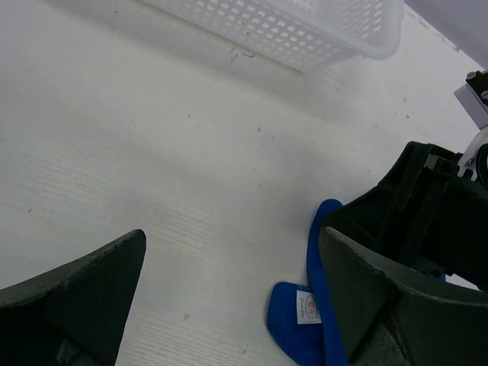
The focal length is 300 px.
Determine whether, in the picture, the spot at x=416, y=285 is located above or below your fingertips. Below
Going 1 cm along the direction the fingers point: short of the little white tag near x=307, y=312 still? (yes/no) Yes
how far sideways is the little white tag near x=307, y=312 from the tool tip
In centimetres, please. Right: 6.7 cm
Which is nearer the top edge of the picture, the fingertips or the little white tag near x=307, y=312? The fingertips
